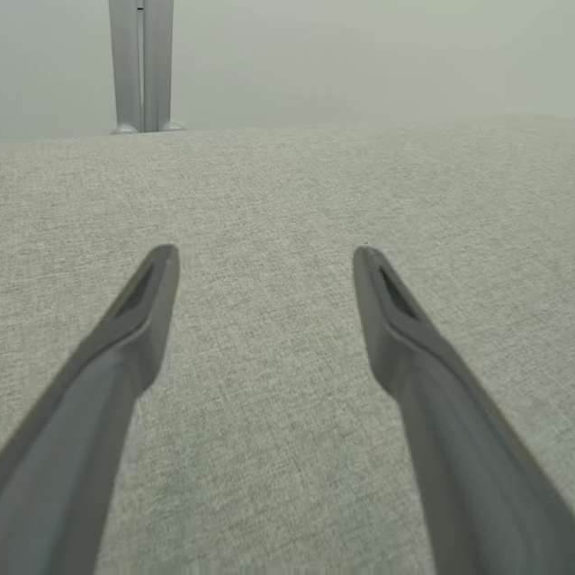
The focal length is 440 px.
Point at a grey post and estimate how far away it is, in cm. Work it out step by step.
Pixel: (140, 27)
Opposite edges: (110, 30), (172, 29)
Span in the image = √((172 − 110)² + (30 − 29)²) = 62 px
Physical span ≈ 7.5 cm
Distance from the camera = focal length × physical span / span in the image = 440 × 7.5 / 62 = 53.2 cm
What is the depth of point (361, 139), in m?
0.366
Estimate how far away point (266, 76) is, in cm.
64.8
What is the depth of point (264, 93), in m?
0.661
